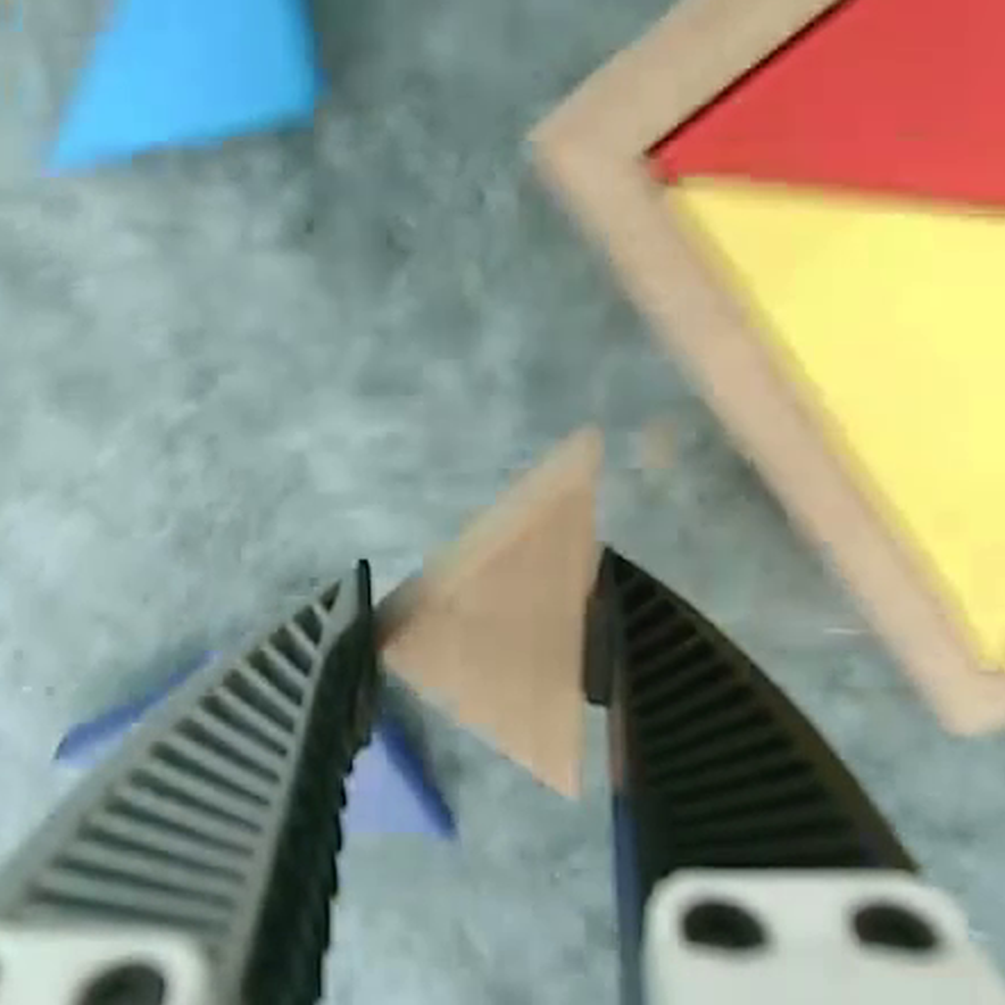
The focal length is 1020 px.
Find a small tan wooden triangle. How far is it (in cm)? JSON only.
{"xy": [508, 630], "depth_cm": 12.1}
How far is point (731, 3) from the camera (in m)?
0.118
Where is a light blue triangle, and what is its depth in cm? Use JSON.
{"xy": [198, 37], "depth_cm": 11.7}
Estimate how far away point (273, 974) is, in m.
0.078
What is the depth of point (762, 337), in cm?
13.8
